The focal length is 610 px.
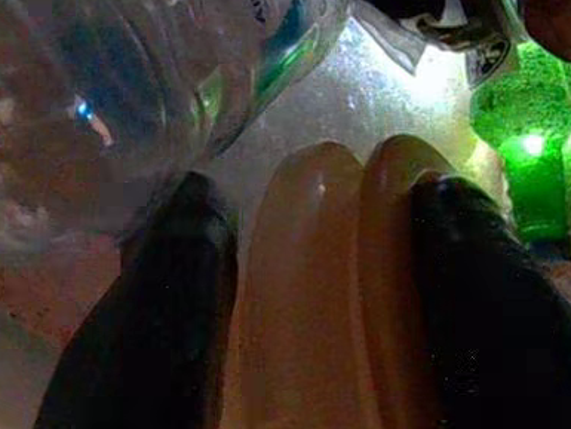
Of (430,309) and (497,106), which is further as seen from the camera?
(497,106)

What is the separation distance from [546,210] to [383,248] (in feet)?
0.955

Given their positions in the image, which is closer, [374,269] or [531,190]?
[374,269]

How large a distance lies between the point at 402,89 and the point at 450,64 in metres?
0.074

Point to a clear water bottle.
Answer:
(89, 79)

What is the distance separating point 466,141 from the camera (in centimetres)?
37.2

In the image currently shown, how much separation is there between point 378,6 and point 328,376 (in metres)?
0.218

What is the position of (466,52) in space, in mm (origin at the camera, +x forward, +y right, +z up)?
(375, 113, 101)

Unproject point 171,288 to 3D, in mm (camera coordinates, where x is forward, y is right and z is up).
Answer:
(75, -14, -9)

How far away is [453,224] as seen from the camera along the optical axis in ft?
0.290

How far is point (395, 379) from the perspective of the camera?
7.4 centimetres

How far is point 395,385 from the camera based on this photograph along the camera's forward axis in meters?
0.074

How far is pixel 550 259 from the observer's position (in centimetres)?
33.6

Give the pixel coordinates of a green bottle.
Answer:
[525, 125]

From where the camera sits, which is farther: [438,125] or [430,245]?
[438,125]

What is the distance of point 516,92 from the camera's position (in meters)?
0.343

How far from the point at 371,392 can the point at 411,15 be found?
217 mm

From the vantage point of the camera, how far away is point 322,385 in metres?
0.077

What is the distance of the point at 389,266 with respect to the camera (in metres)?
0.083
